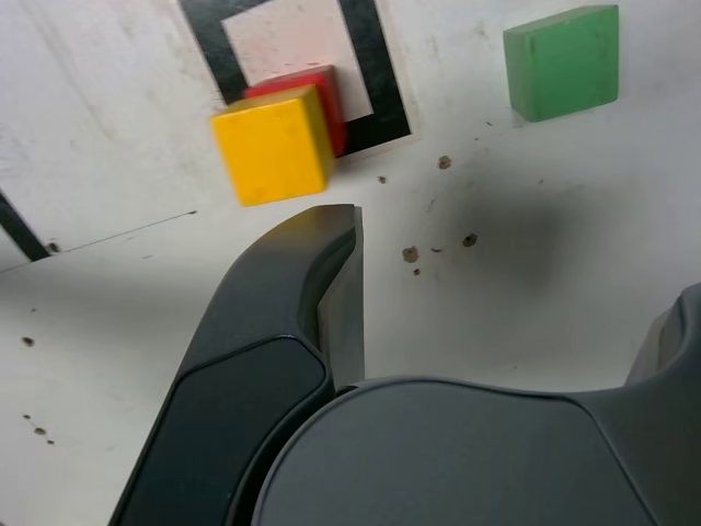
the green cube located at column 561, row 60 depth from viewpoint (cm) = 19.2
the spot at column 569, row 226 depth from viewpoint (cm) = 27.3
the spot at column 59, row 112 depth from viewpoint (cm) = 26.0
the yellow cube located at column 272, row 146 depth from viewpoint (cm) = 18.0
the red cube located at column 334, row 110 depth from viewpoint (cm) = 21.9
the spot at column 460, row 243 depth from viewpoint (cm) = 28.5
